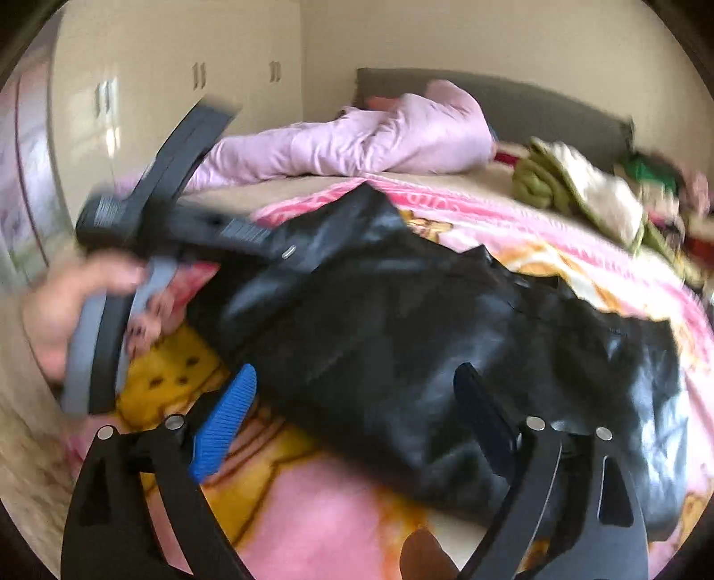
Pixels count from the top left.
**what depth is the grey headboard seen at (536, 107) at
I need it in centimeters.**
117.6cm.

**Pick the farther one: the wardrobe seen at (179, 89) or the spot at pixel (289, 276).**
The wardrobe seen at (179, 89).

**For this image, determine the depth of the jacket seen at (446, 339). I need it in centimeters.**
18.8cm.

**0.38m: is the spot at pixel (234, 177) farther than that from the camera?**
Yes.

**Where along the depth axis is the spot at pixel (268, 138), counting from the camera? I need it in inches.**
27.2in.

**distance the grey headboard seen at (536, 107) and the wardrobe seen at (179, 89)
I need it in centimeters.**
245.8cm.

